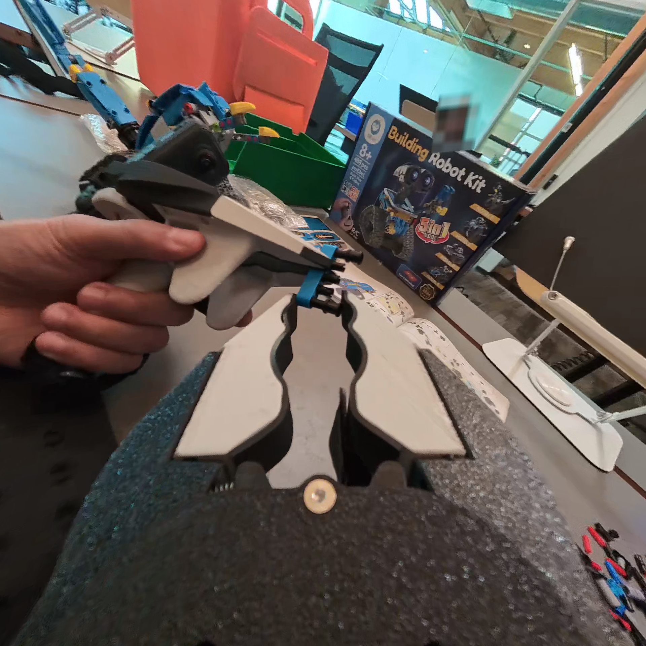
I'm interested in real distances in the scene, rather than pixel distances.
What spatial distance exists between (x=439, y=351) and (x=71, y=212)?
1.582ft

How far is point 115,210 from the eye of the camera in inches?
6.35

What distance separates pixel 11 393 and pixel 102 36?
55.56 inches

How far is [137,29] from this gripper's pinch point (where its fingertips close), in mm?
960

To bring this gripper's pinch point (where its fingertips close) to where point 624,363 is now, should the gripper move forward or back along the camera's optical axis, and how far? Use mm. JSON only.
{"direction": "forward", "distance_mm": 174}

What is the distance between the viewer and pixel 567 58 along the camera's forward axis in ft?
10.120

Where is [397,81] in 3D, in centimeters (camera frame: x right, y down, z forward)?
(107.8, -349.1, 392.0)

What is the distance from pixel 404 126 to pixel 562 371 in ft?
6.164

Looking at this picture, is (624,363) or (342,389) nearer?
(342,389)

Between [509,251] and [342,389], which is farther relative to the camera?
[509,251]

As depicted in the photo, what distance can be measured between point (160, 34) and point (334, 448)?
913 millimetres

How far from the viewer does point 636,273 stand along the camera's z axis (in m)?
0.337

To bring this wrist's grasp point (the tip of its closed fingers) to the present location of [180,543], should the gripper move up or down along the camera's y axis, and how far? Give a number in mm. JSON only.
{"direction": "down", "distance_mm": 52}

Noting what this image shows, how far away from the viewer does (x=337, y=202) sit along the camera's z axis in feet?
1.995

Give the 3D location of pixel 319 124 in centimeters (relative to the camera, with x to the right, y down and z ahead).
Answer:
(-1.3, -79.9, 109.3)

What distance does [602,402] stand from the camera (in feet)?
5.106

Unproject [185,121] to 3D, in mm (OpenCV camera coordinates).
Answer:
(-104, -152, 205)

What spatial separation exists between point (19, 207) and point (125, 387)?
0.247m

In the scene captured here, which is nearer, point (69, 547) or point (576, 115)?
point (69, 547)

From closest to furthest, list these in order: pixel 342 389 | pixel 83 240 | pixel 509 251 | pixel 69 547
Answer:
pixel 69 547, pixel 83 240, pixel 342 389, pixel 509 251

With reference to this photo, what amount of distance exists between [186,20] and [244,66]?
15.3 centimetres

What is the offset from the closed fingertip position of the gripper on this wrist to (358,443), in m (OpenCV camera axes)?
(0.011, 0.048, -0.078)

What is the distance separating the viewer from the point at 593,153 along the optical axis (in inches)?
104.46

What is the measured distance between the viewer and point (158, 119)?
11.20 inches

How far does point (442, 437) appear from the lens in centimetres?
6.6

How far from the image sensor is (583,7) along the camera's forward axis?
257.2 cm

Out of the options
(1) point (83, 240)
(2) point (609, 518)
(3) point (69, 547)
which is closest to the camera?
(3) point (69, 547)
